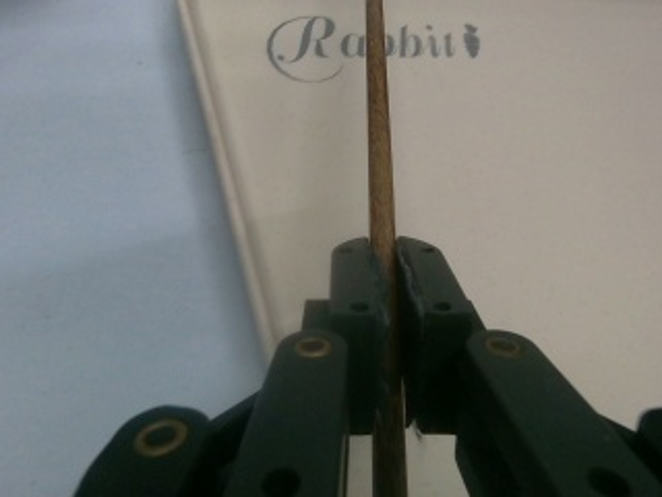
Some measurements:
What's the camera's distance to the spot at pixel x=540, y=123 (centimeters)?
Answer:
Maybe 19.5 cm.
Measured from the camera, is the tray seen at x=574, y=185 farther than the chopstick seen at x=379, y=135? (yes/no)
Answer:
yes
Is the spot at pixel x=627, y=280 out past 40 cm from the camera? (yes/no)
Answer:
no
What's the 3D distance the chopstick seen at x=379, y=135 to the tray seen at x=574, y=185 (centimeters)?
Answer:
I'd say 10.9 cm.
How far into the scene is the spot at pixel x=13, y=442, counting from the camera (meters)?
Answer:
That's 0.104 m.
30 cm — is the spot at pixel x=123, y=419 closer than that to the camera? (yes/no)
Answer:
yes
